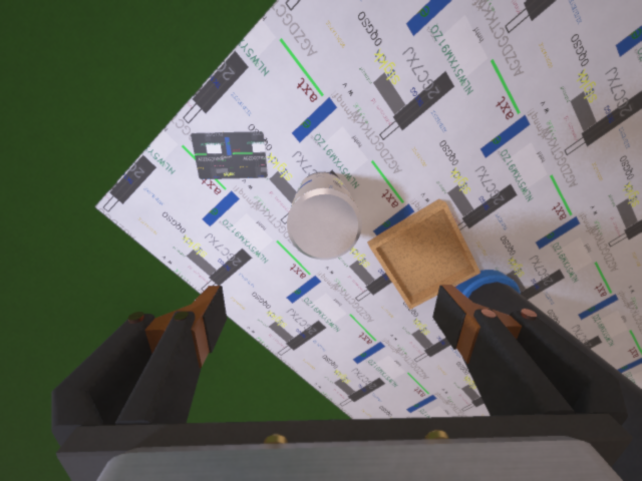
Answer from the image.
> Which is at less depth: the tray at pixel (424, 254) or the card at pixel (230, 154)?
the card
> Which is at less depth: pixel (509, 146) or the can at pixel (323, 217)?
the can at pixel (323, 217)
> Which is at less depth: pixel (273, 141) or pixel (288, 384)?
pixel (273, 141)
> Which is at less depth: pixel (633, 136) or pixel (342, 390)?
pixel (633, 136)
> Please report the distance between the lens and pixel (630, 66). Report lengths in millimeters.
289 mm
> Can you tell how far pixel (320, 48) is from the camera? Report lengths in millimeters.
279 mm
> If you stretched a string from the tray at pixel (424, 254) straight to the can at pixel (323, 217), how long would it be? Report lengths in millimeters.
208 mm
